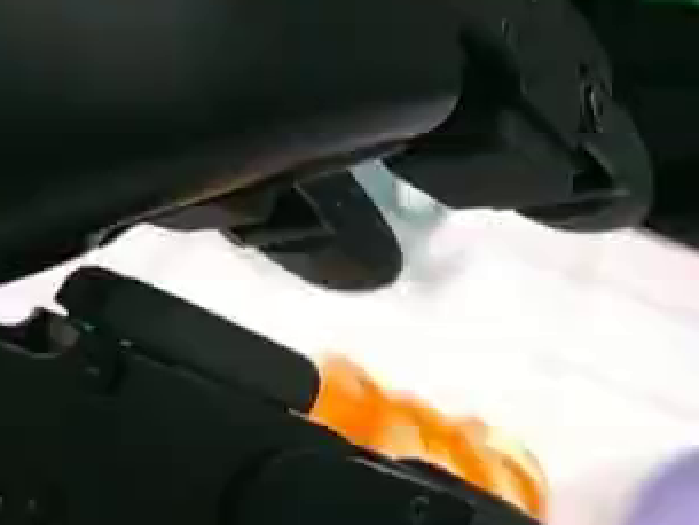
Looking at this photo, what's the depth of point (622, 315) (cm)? 44.9 cm.
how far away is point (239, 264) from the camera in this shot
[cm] 41.6 cm.
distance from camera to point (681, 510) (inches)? 12.1 in.
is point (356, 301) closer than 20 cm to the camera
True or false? False.
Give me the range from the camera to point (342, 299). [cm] 40.9 cm.
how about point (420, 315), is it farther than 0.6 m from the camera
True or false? False.
